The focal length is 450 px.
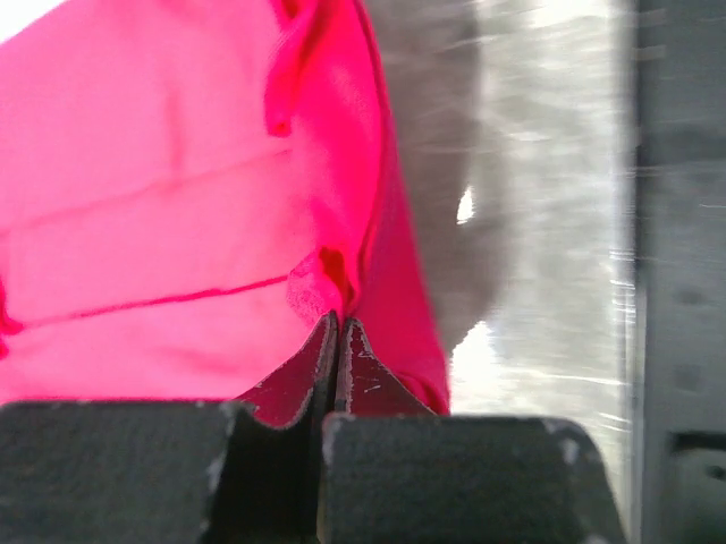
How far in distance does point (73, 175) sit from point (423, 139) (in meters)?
0.233

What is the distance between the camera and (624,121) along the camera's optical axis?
16.2cm

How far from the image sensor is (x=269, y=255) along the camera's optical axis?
0.790 ft

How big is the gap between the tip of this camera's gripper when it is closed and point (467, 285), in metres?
0.077

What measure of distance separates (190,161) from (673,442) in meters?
0.269

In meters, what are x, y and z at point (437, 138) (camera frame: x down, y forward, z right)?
(-0.058, 0.190, 0.033)

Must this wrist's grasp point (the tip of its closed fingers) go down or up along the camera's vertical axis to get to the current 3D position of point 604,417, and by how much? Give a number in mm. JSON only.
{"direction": "down", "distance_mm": 45}

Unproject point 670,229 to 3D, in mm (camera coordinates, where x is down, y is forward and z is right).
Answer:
(-17, 164, 115)

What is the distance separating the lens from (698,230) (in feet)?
0.525

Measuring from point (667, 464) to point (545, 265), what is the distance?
0.325ft

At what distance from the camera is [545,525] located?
0.029 metres

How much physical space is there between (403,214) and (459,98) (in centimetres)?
5.3

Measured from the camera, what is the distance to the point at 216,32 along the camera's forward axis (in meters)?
0.218

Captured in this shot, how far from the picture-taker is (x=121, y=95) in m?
0.253

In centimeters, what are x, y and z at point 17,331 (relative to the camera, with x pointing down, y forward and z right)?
(4.6, 35.8, -28.1)

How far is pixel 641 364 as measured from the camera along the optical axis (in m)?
0.181

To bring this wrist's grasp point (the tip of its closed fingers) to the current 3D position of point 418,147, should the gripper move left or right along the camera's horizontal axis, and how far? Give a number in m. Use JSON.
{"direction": "right", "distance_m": 0.031}

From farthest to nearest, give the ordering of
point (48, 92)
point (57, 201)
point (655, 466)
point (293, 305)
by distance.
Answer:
point (57, 201), point (48, 92), point (293, 305), point (655, 466)

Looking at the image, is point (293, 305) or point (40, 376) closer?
point (293, 305)

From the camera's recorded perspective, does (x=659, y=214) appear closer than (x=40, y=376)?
Yes

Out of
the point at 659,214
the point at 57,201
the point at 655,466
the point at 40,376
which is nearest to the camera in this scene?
the point at 659,214

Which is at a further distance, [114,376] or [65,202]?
[114,376]

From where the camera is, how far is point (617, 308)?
0.179 metres

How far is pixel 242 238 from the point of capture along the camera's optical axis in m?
0.245

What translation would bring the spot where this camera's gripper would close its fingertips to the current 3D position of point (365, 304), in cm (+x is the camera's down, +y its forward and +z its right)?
(-0.8, 0.3, 0.7)

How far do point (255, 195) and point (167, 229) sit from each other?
7.0cm

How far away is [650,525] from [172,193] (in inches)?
11.51
